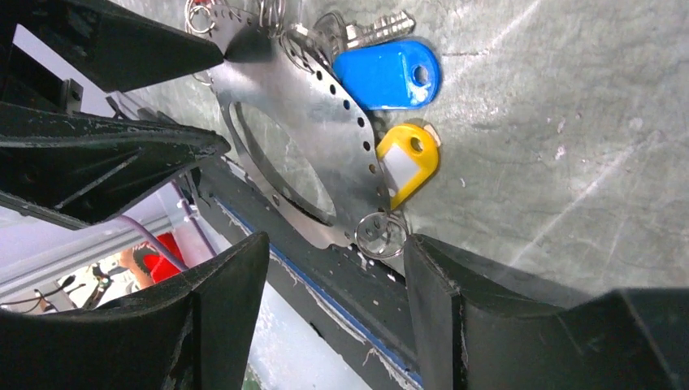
Question: Cropping in from just one edge, from which edge, bottom or top, would the blue tag located at column 388, row 72 survive longer than the yellow tag located at column 408, row 146?
[a] top [b] bottom
Answer: b

Question: Which of the blue tag located at column 388, row 72 or the yellow tag located at column 408, row 146 leaves more empty space between itself and the bottom of the image?
[a] the blue tag [b] the yellow tag
Answer: a

